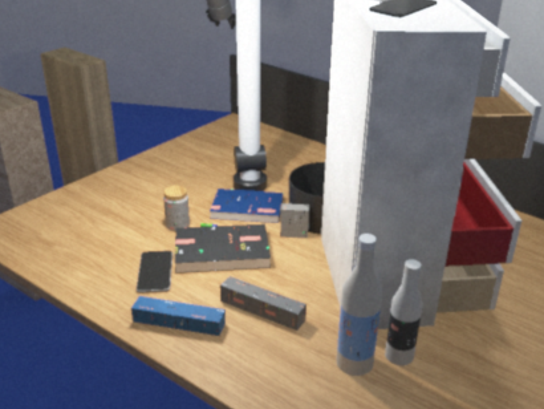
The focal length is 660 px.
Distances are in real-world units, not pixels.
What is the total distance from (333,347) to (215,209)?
0.587m

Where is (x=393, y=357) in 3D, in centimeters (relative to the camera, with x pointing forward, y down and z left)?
(130.3, 30.9, -24.5)

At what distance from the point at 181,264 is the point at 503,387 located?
30.26 inches

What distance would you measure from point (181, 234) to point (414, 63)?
0.799m

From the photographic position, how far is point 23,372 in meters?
2.582

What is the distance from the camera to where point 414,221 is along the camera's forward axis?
1.265m

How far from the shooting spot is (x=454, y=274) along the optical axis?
1544mm

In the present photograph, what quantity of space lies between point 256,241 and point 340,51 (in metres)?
0.530

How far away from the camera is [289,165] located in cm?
206.5

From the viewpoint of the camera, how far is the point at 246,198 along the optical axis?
1835 mm

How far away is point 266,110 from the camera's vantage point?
7.580 feet

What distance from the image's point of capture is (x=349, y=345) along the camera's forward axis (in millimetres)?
1249

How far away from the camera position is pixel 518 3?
8.096 ft

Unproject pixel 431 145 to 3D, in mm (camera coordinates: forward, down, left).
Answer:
(1184, -108, -292)

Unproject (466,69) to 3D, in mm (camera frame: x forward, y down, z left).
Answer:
(1114, -233, -335)

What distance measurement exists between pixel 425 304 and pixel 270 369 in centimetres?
35.9

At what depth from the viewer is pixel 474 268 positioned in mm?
1495

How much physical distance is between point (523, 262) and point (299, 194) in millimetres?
597
